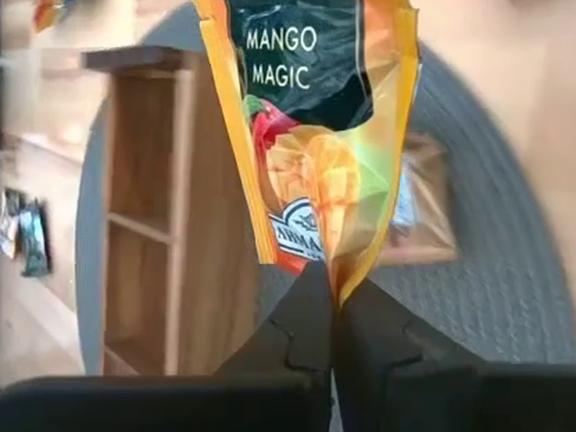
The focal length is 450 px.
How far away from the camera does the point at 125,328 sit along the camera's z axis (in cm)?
26.2

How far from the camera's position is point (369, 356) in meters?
0.07

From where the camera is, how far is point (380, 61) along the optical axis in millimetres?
90

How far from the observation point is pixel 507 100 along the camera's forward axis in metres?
0.15

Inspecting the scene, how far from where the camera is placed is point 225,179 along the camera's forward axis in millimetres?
208

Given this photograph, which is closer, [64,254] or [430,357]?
[430,357]

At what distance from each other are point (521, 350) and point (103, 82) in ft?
1.08

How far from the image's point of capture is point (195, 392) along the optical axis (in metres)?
0.04

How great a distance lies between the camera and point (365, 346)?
2.84 inches

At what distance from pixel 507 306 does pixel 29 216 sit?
1.450ft

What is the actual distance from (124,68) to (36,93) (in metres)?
0.29

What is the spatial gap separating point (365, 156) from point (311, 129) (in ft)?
0.04

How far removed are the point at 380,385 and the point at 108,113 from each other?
21.9 centimetres

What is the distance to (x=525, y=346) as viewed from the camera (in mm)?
150

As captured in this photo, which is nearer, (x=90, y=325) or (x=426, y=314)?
(x=426, y=314)

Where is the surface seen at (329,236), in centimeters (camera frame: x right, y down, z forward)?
(0.9, 0.4, 9.7)

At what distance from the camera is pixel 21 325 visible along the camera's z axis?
19.95 inches

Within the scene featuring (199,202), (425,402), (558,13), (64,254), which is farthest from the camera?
(64,254)

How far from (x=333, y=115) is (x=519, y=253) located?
0.304 feet

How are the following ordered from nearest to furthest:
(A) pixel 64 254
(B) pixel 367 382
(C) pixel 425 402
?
(C) pixel 425 402 < (B) pixel 367 382 < (A) pixel 64 254

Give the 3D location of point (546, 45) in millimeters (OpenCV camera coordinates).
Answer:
(83, -55, 143)

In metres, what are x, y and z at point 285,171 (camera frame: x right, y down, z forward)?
(-0.001, -0.010, 0.104)

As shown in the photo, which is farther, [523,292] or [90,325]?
[90,325]
